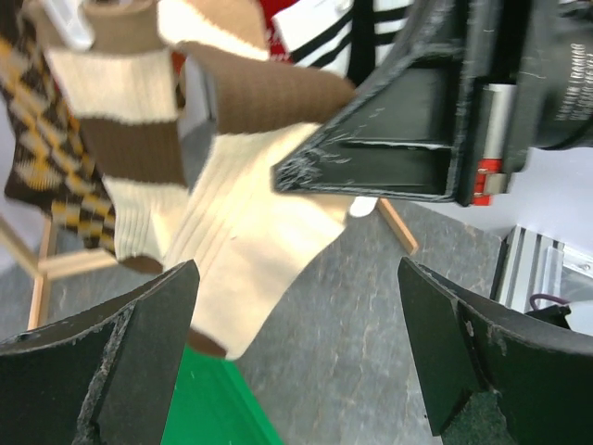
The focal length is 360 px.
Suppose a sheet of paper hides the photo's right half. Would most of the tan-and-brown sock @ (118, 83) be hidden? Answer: No.
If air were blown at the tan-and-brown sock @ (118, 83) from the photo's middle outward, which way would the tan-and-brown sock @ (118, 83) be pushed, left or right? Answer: Left.
